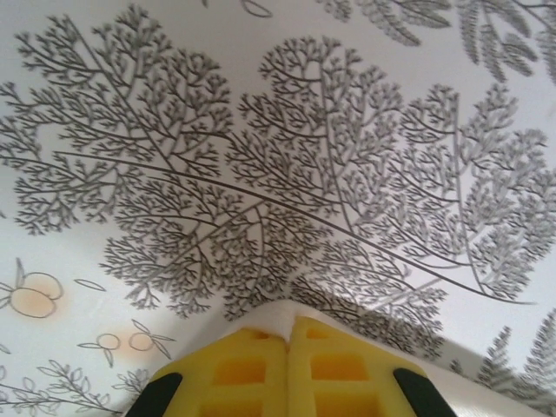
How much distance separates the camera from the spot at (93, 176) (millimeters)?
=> Estimated at 81 mm.
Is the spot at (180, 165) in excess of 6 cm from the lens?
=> Yes
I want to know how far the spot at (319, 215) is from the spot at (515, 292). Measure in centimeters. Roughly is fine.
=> Around 8 cm.
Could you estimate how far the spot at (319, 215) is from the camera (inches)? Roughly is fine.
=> The depth is 4 in.
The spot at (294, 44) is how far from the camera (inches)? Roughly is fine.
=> I'd say 3 in.
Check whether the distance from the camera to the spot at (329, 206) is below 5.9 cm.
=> No
